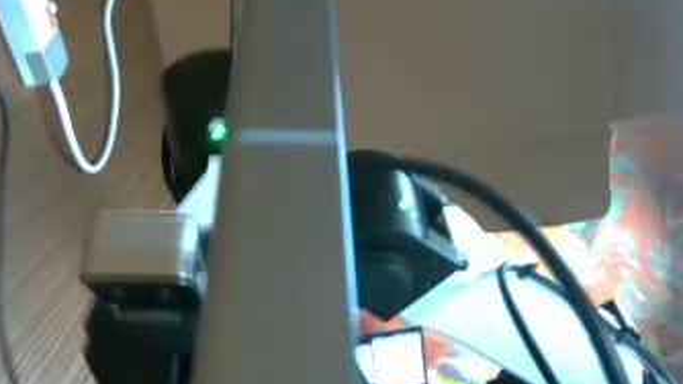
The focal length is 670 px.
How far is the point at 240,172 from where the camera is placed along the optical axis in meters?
0.080

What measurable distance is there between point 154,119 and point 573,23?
1.953ft

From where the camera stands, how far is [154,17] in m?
0.907

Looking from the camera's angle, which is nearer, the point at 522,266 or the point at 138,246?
the point at 138,246

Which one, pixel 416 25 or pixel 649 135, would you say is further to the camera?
pixel 649 135

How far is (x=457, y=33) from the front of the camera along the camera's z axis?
936 millimetres

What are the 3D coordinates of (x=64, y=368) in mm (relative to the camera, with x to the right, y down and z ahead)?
(-227, 145, 531)

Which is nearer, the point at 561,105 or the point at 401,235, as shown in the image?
the point at 401,235

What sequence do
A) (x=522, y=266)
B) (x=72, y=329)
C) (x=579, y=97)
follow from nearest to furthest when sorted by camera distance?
(x=522, y=266) < (x=72, y=329) < (x=579, y=97)

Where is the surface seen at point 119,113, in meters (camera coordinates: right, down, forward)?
(-0.252, -0.089, 0.728)

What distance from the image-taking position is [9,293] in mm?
453

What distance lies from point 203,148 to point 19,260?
0.259 meters

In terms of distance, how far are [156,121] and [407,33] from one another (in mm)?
369

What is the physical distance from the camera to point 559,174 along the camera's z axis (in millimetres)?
1042

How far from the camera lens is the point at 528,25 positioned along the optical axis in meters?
0.941

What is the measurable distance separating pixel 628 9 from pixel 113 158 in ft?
2.388

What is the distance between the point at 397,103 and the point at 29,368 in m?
0.640

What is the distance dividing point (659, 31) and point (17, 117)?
86.8cm

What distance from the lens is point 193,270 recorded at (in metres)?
0.223

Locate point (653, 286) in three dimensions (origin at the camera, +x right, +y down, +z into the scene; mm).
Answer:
(1276, 386, 2895)

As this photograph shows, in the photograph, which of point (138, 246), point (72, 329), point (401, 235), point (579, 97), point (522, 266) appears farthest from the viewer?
point (579, 97)

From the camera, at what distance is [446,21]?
92.8 cm

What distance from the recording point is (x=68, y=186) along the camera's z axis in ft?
1.866
